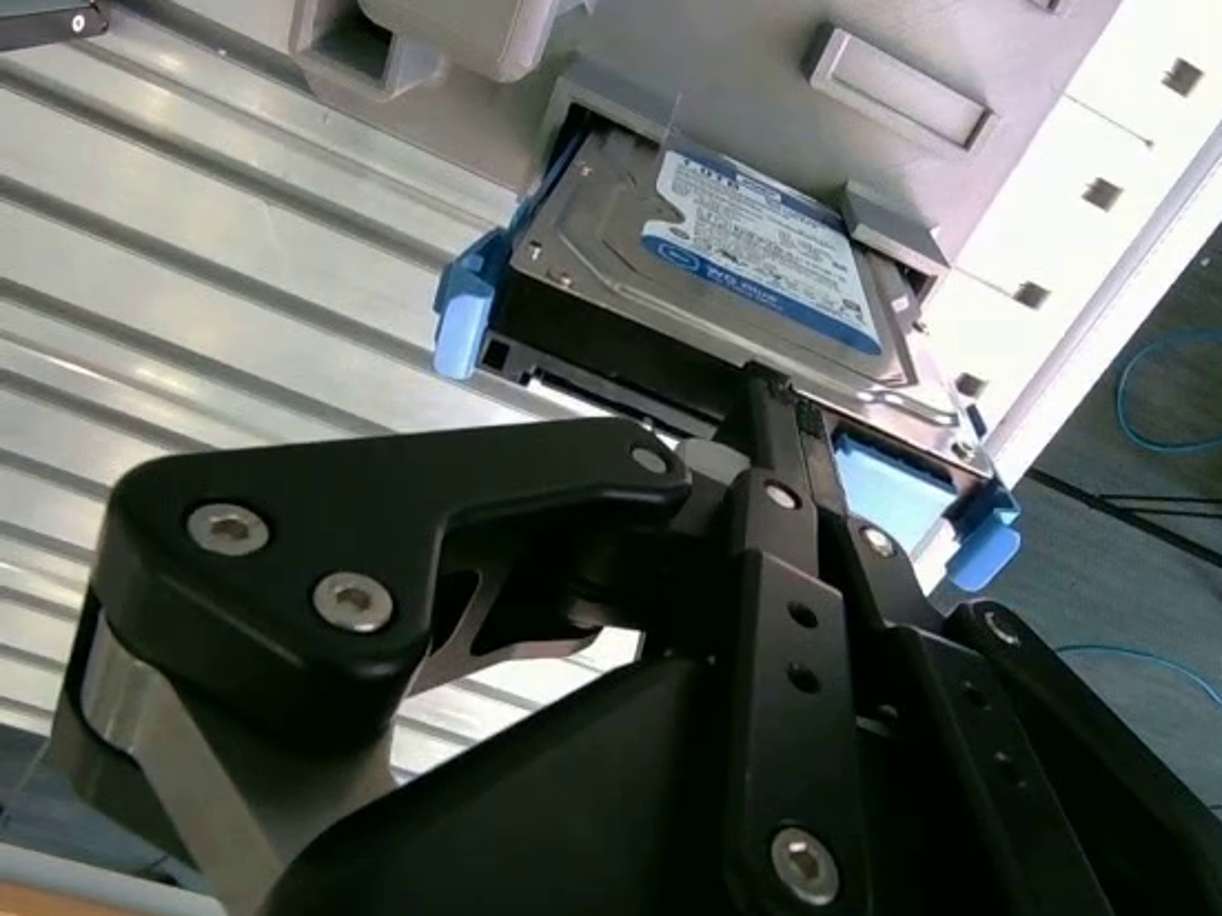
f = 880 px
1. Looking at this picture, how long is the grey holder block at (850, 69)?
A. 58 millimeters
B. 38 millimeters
A
